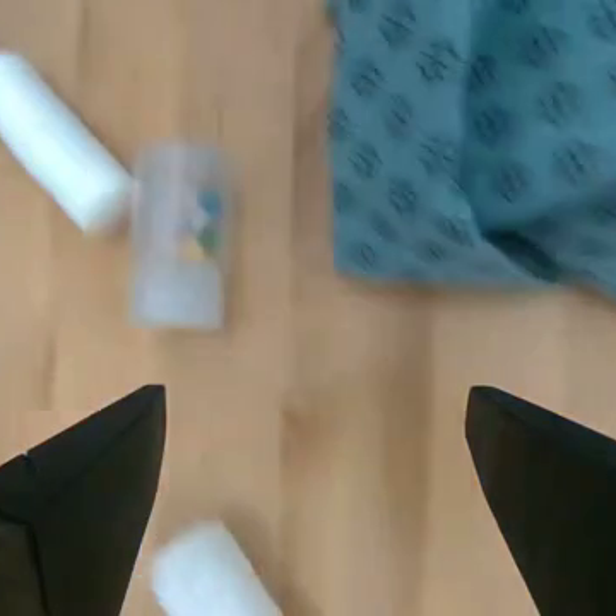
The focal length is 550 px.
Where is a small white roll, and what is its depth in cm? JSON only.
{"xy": [60, 153], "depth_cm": 20.6}
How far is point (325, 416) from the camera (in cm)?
19.5
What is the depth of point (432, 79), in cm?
12.6
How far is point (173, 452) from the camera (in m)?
0.21
